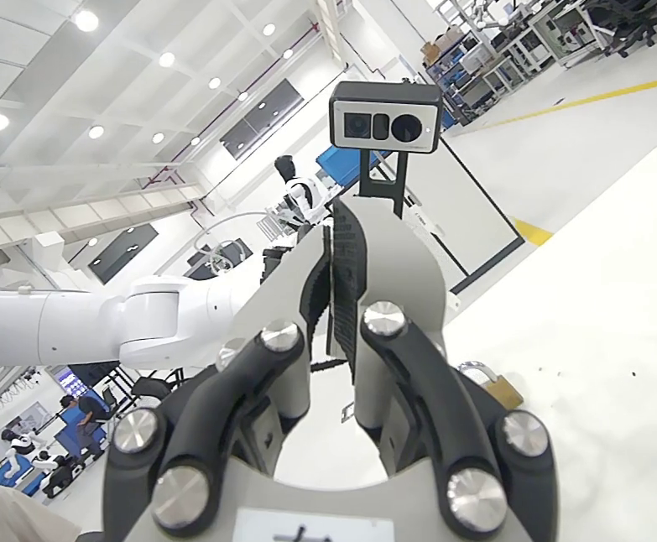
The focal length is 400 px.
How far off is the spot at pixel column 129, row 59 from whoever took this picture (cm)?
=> ~431.7cm
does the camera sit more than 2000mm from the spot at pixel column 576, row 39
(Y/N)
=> Y
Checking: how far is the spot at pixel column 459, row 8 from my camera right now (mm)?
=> ~5539mm
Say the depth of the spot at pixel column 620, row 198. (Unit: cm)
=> ~52.0cm
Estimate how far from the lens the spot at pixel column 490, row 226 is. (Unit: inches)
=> ~92.2in
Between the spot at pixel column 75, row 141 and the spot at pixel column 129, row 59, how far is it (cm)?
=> ~132.2cm
